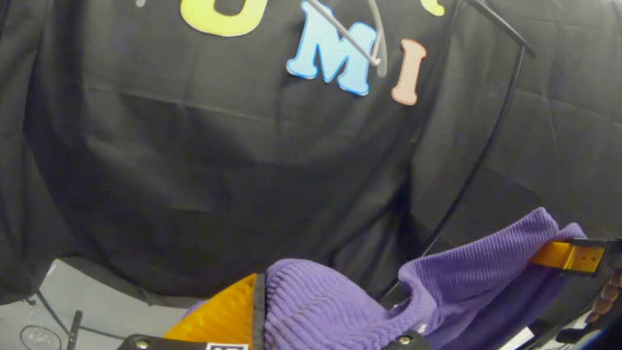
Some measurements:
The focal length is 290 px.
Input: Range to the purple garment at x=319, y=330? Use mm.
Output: Its depth is about 97 mm.
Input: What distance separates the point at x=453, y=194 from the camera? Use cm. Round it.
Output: About 106 cm from the camera.
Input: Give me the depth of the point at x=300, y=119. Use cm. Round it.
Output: It's roughly 94 cm from the lens.
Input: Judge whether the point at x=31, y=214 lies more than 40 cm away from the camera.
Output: yes
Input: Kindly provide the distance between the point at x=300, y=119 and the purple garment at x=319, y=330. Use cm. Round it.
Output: That's roughly 89 cm.
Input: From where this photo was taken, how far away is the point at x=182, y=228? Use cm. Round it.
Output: The depth is 97 cm.
